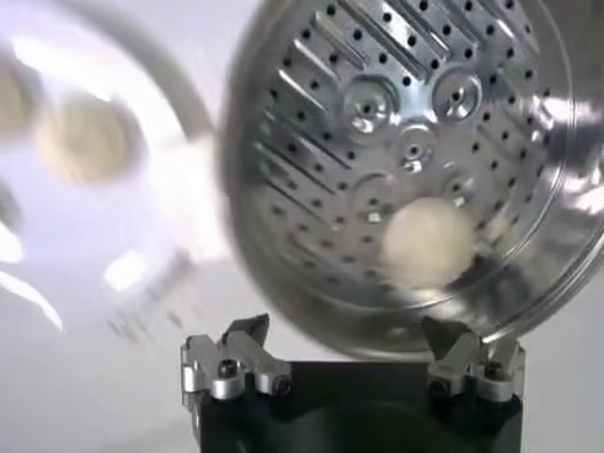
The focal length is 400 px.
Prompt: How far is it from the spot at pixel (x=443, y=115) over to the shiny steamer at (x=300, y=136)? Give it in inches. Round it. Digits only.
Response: 5

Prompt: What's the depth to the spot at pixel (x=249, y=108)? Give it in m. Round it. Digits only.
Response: 0.30

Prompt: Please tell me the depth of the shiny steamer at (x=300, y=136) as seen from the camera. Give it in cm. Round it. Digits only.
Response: 31

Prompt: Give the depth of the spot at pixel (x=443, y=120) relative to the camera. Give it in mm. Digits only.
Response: 318

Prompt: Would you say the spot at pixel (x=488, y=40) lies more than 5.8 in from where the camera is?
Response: Yes

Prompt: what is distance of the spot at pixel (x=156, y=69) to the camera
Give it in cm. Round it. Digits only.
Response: 41

